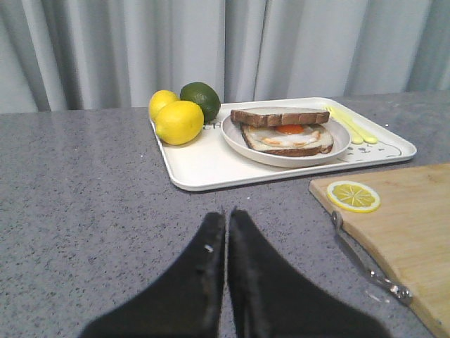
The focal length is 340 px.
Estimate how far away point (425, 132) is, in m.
0.613
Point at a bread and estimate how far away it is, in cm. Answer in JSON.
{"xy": [261, 116], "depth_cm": 47.4}
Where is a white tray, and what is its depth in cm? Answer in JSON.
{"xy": [202, 165], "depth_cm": 47.7}
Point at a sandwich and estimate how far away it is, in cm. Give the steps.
Pixel: (291, 132)
Edge pixels: (241, 132), (328, 132)
Apparent size = 328 - 241 = 87 px
Physical size: about 13.6 cm
Distance from the camera = focal length * physical size / apparent size = 340 * 13.6 / 87 = 53.1 cm
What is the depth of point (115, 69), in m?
0.664
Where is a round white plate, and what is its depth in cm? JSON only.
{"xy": [316, 160], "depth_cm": 45.4}
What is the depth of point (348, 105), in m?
0.724
